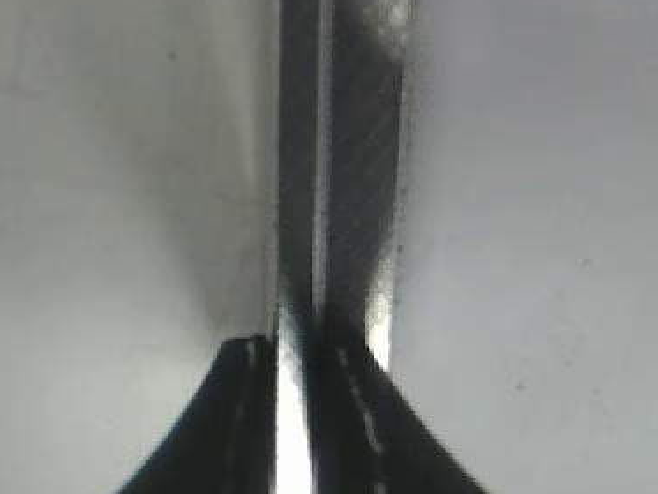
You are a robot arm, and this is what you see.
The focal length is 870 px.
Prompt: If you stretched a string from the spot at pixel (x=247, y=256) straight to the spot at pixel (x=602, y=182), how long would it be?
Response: My estimate is 1.9 inches.

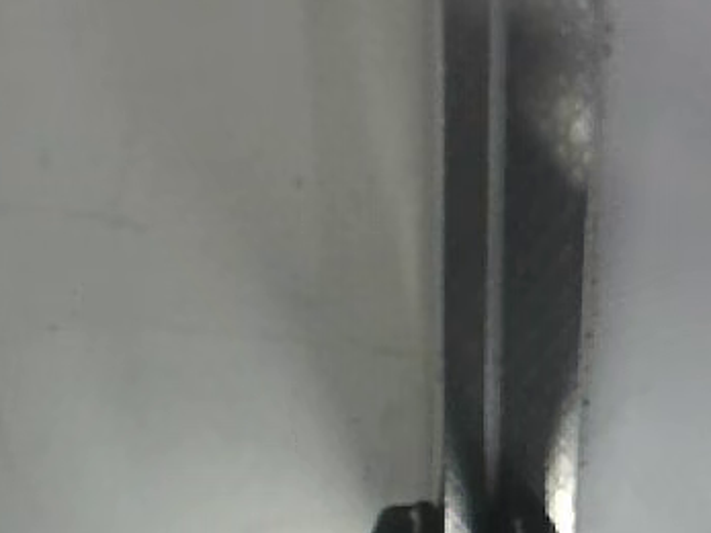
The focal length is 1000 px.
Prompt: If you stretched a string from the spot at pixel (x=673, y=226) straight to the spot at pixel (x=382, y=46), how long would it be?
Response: My estimate is 1.4 inches.

